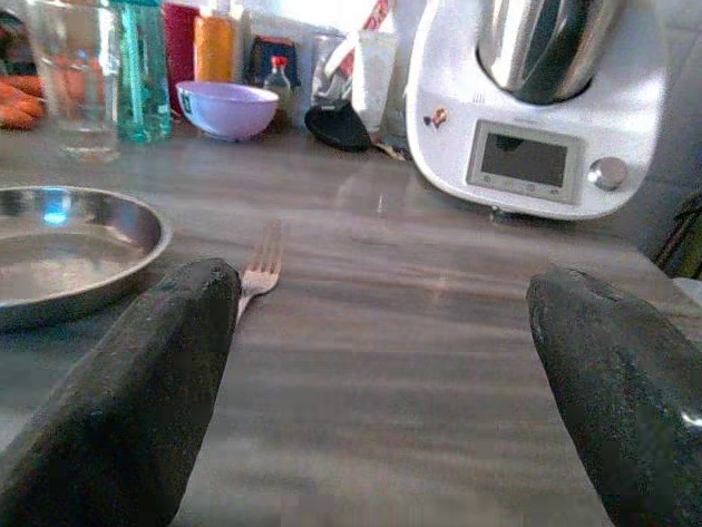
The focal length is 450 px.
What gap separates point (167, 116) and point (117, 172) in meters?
0.150

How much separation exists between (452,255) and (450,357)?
0.145 m

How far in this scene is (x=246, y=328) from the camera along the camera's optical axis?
25.9cm

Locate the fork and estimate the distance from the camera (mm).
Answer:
[260,275], 309 mm

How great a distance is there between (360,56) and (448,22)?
152 millimetres

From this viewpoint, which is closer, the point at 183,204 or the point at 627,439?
the point at 627,439

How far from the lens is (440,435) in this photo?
0.691 feet

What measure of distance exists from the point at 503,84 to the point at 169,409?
0.553 meters

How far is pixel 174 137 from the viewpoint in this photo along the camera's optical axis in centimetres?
58.6

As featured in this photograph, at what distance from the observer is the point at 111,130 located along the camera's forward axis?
47.3cm

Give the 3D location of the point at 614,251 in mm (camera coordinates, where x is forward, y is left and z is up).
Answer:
(469, -276, 13)

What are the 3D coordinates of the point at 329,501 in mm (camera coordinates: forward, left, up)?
(173, 8, -92)

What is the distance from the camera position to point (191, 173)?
1.569 feet

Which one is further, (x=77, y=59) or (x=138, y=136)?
(x=138, y=136)

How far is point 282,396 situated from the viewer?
0.714ft

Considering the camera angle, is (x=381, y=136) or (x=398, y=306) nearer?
(x=398, y=306)

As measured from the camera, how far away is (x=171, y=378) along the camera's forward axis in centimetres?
6.8

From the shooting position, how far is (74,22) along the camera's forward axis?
0.416 metres
